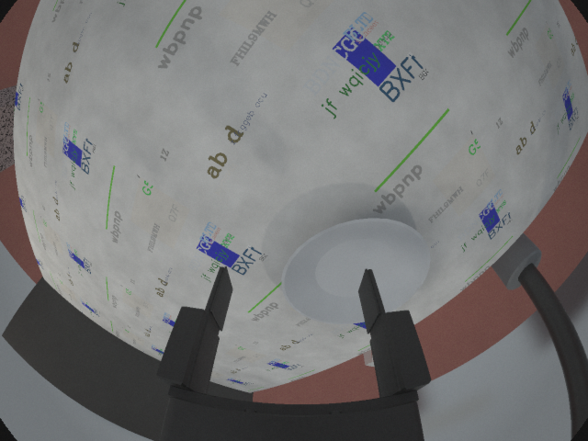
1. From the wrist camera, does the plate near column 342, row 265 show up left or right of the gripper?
right
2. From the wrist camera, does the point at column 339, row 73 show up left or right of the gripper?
right
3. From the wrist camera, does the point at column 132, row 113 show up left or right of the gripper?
left
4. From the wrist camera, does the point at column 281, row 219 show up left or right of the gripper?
left
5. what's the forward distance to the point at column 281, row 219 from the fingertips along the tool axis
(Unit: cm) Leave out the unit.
6.6
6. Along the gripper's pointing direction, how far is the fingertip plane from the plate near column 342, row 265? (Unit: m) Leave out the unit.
0.061
